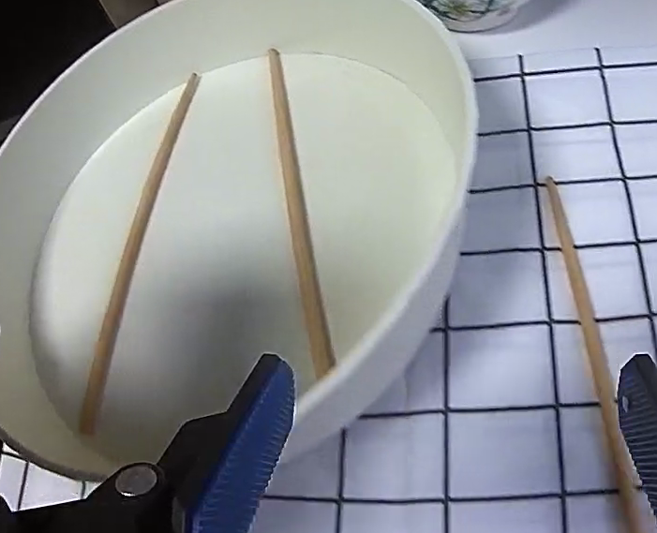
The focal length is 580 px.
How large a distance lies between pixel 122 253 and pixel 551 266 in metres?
0.23

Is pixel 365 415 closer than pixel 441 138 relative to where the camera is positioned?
Yes

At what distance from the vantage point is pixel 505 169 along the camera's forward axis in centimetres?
29.4

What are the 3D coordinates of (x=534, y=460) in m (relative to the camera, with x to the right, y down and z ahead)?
(0.081, 0.081, 0.217)

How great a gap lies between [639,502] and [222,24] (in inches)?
13.91

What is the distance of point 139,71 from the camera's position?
36.0cm

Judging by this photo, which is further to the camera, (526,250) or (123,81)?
(123,81)

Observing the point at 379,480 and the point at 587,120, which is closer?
the point at 379,480

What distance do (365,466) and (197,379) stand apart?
86 millimetres

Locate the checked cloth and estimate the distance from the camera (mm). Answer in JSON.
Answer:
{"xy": [639, 250], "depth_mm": 246}

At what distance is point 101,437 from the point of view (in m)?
0.26

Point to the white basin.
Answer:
[443, 119]

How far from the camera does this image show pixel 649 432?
3.47 inches

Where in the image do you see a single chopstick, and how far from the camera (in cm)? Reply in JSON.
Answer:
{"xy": [592, 344], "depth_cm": 23.3}

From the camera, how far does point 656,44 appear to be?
285mm

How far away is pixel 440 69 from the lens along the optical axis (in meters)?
0.26

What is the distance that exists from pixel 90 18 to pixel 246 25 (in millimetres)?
142

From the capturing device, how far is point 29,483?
0.925 ft

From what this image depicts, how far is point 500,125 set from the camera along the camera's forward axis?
0.31m

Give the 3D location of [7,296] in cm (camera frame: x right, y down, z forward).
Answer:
(-19.4, 2.0, 30.7)
